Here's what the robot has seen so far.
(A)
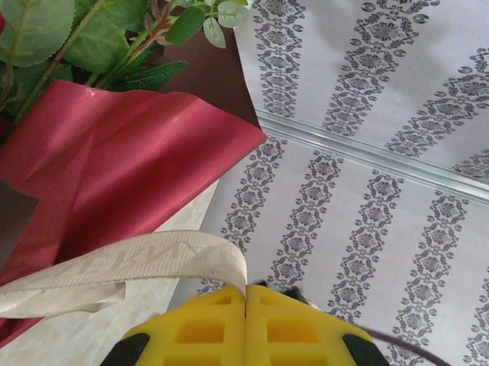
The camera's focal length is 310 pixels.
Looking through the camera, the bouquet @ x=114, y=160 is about 17.2cm away.
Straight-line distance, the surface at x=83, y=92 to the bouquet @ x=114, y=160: 7.1cm.
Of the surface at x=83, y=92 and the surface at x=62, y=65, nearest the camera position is the surface at x=83, y=92.
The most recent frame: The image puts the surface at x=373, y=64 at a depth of 42.9cm.
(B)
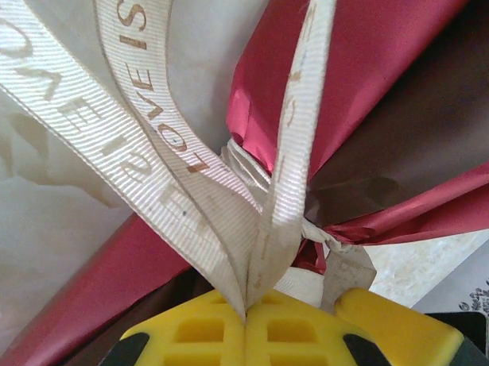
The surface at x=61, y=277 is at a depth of 12.8cm.
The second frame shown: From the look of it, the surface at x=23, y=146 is 9.3cm from the camera.
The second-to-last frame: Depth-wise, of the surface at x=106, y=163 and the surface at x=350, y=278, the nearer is the surface at x=106, y=163.
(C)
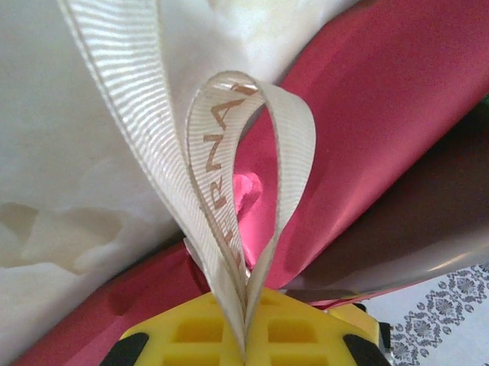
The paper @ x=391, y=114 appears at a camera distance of 9.2cm.
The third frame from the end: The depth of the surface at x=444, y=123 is 49.9cm.
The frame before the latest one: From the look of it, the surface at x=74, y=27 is 8.2cm from the camera.
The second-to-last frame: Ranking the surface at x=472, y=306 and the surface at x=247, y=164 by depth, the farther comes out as the surface at x=472, y=306.
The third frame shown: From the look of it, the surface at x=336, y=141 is 9.7cm from the camera.
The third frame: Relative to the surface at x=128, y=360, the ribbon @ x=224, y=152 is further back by 2.9cm.
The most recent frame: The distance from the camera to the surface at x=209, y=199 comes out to 7.6cm.
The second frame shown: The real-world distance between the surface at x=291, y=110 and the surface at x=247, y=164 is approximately 4.6cm.
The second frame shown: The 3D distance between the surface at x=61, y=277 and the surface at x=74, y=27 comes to 9.8cm.
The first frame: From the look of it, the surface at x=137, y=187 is 18.8cm from the camera.
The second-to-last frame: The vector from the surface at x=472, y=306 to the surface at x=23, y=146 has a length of 65.5cm.
